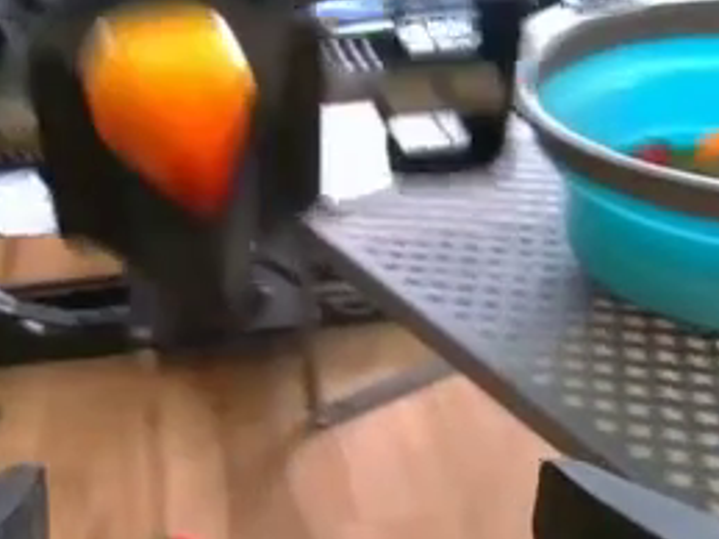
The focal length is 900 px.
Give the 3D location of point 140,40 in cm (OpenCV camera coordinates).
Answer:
(-4.3, -4.4, 17.3)

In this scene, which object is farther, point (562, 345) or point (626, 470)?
point (562, 345)

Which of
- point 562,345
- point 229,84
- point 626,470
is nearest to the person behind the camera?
point 229,84

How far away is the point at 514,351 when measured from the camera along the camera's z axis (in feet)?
1.187

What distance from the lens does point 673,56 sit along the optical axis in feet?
1.491

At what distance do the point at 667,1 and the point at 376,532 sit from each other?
28.9 cm

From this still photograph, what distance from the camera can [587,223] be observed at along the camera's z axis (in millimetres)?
370

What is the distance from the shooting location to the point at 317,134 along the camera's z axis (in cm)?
23.3

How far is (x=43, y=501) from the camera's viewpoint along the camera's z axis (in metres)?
0.098

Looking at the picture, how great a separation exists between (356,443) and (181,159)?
36.2 cm

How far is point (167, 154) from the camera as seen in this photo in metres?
0.172

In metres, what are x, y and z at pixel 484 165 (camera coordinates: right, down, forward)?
(0.034, -0.029, 0.270)

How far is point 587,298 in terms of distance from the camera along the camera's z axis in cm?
38.9

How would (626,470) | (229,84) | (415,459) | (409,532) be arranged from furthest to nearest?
1. (415,459)
2. (409,532)
3. (626,470)
4. (229,84)

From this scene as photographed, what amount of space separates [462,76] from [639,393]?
15.1cm

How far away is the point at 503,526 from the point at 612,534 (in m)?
0.387

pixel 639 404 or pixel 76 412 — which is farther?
pixel 76 412

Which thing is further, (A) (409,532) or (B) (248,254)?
(A) (409,532)

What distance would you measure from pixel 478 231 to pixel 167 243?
0.886ft

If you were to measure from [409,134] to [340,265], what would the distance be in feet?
0.577

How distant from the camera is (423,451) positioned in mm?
508

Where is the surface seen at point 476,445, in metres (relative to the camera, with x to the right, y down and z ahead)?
(0.063, 0.099, 0.510)

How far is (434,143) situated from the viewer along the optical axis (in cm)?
26.6
